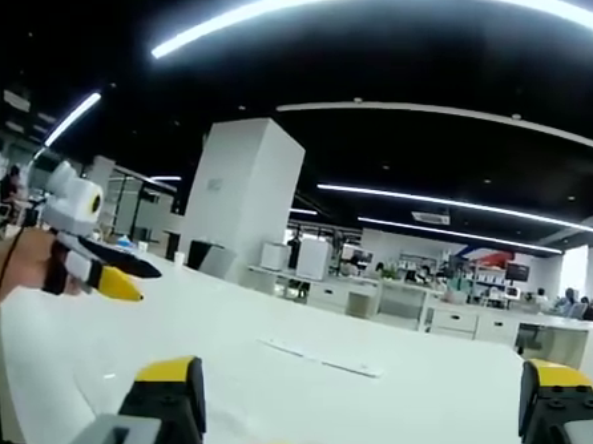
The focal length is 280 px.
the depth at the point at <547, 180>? The camera is 105.0in from the point at <547, 180>.
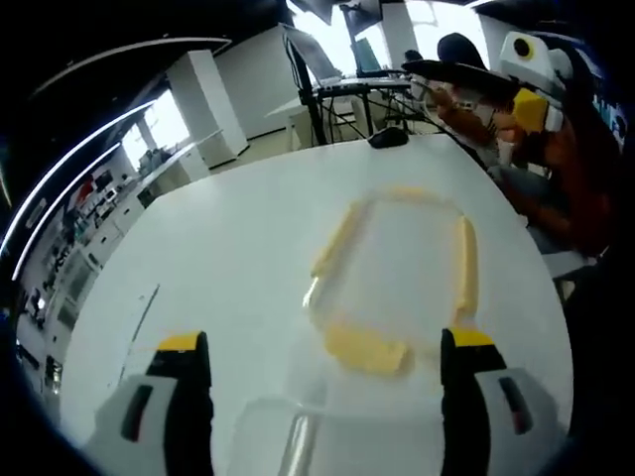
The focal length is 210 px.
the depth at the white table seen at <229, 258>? The camera is 11.0in from the white table seen at <229, 258>.
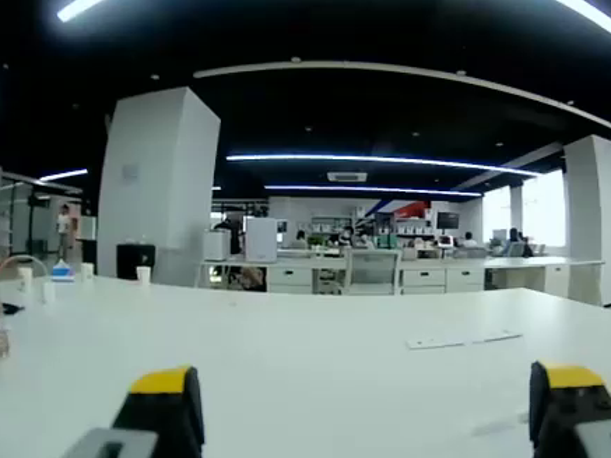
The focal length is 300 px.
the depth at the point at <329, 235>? The camera is 206.0in from the point at <329, 235>.
